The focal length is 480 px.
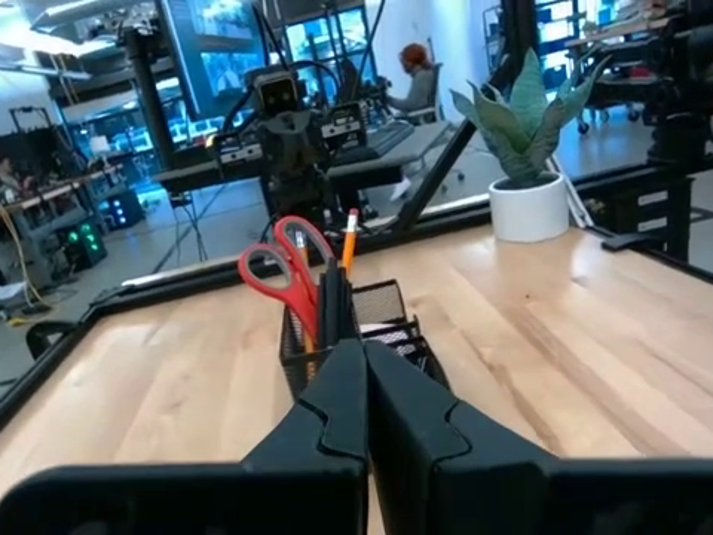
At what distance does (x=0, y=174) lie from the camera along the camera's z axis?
379.5cm

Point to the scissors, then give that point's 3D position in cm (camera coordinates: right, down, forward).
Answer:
[291,268], at (-5.1, 0.1, 37.6)

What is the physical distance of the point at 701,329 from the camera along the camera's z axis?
1.359ft

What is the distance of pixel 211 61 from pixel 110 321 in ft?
2.866

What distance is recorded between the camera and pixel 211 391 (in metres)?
0.468

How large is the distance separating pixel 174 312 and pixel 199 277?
10.9cm

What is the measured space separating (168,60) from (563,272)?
116.2cm

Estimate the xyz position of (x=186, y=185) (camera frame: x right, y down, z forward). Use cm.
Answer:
(-48.2, -23.3, 132.3)

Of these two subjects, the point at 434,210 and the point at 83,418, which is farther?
the point at 434,210

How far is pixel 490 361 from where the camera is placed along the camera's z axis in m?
0.430

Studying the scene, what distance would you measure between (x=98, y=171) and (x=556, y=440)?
5.025 metres

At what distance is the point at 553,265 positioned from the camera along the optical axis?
0.586m

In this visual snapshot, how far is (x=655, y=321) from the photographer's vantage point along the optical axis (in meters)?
0.438

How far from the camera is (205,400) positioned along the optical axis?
1.493 feet

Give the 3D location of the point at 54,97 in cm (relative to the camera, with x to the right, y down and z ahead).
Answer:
(-299.2, -168.7, 449.3)

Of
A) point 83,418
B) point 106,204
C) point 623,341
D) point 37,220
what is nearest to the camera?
point 623,341

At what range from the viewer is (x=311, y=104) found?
1.959 ft

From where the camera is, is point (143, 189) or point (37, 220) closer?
point (37, 220)
